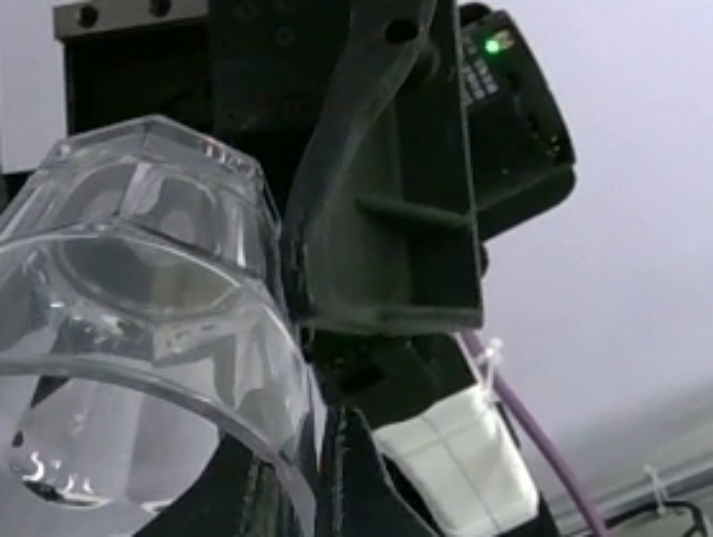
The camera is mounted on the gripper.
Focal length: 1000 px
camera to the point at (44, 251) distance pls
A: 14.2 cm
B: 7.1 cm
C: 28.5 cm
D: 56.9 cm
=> A
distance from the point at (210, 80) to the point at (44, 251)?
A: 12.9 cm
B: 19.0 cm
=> A
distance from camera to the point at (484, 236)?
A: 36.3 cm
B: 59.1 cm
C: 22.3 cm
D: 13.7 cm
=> A
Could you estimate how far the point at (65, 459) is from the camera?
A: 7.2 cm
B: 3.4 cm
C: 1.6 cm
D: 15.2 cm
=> D
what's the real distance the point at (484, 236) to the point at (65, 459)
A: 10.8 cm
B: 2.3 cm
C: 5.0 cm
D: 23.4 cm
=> D
